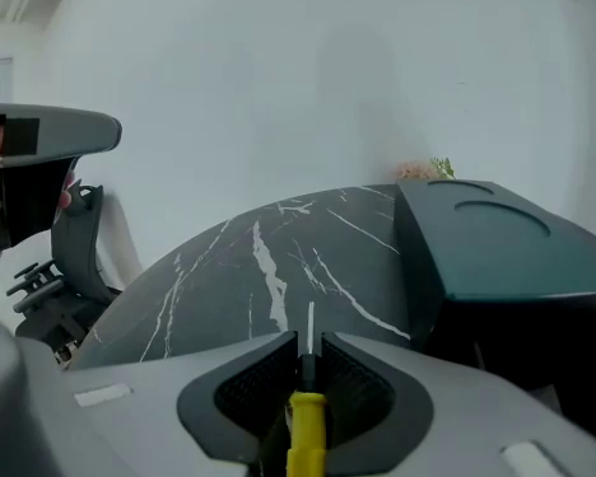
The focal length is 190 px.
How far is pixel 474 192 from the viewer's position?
0.145 meters

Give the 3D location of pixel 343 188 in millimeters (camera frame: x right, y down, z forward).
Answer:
(124, -138, 512)

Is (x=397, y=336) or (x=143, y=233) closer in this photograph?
(x=397, y=336)

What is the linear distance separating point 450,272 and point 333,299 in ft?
0.331

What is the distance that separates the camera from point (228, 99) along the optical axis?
0.482 metres

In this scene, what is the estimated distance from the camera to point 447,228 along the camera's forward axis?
112 millimetres

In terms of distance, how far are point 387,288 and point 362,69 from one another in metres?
0.530

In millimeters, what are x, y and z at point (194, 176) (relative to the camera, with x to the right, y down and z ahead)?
(-364, -216, 621)

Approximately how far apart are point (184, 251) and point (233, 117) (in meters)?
0.431

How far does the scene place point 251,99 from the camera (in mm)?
471

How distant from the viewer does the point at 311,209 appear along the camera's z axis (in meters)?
0.385

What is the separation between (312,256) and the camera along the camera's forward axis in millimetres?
226

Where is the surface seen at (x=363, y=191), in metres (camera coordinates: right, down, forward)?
(0.163, -0.119, 0.457)

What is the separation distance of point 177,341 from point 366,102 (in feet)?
1.920

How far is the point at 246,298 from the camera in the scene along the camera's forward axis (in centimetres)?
17.6

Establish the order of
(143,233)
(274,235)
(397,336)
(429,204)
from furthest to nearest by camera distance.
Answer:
(143,233) > (274,235) > (429,204) > (397,336)

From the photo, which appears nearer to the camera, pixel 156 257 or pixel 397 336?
pixel 397 336

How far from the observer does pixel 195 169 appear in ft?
1.994

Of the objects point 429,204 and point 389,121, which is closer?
point 429,204

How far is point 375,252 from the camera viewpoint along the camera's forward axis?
8.25 inches

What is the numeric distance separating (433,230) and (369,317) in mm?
79

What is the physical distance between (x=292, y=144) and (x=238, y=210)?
282mm

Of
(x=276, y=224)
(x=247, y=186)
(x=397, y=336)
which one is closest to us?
(x=397, y=336)
